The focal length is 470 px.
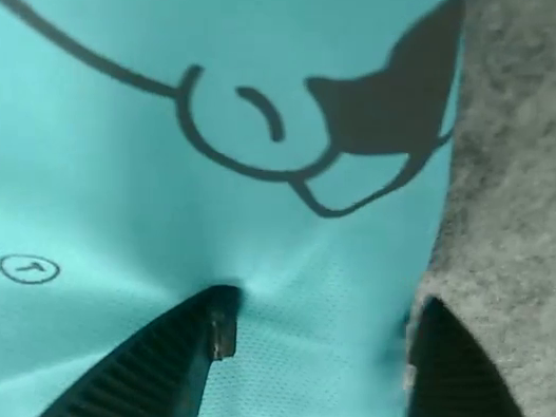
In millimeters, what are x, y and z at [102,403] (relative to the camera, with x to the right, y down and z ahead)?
(-32, 35, 85)

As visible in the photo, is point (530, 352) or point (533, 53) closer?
point (533, 53)

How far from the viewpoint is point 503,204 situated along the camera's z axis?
11.4 centimetres

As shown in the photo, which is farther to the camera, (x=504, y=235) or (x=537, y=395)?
(x=537, y=395)

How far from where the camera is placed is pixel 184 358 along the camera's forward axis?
3.91 inches

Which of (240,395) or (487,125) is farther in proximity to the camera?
(240,395)

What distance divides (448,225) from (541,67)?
0.039 metres

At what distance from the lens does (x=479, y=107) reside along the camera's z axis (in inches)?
3.89

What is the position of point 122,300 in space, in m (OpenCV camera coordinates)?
(-0.039, 0.023, 0.118)

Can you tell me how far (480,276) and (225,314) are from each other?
0.068 m

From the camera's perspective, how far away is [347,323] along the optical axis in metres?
0.121

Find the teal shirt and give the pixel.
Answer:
(233, 126)

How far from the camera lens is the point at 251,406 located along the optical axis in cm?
13.4

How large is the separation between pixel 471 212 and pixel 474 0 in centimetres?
4.8

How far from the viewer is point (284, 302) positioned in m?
0.119

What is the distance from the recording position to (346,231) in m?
0.107

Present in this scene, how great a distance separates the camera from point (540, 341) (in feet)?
0.482
